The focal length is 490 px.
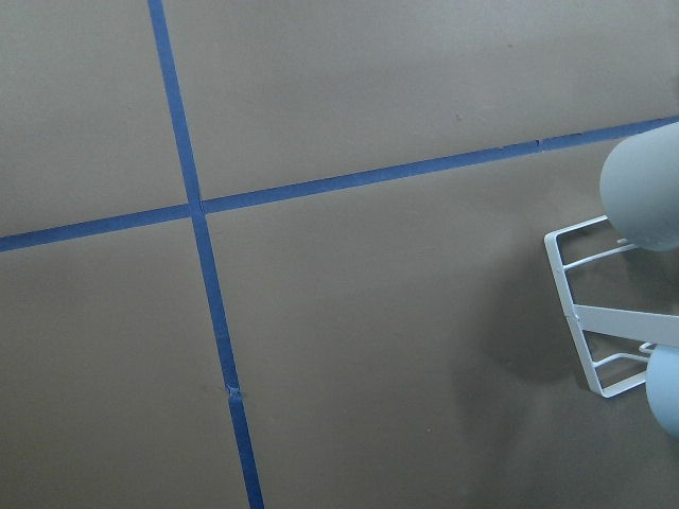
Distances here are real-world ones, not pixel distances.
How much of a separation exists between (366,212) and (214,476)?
219 mm

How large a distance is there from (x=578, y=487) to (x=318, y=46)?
15.48 inches

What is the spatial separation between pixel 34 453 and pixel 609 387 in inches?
16.70

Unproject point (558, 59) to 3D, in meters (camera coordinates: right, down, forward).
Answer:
(0.174, -0.157, 0.392)

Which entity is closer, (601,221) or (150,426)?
(150,426)

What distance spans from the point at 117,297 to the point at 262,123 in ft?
0.531

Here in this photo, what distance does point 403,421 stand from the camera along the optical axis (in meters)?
0.368

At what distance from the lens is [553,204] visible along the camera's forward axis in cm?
38.8

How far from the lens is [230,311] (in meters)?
0.356

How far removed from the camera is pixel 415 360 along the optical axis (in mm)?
371

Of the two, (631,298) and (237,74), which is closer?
(237,74)

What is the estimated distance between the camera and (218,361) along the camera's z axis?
1.159 ft

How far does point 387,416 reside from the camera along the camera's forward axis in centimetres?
36.7

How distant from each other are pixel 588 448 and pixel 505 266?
0.514 ft

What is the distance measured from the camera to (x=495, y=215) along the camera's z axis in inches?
15.03

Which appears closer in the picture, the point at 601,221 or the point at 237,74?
the point at 237,74

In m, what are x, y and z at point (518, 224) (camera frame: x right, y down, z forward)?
(0.138, -0.026, 0.384)

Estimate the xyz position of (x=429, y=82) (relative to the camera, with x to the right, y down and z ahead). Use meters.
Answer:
(0.068, -0.135, 0.379)

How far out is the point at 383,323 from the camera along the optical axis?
0.369 meters

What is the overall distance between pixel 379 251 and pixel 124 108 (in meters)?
0.210

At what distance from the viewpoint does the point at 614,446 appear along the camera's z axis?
15.24 inches
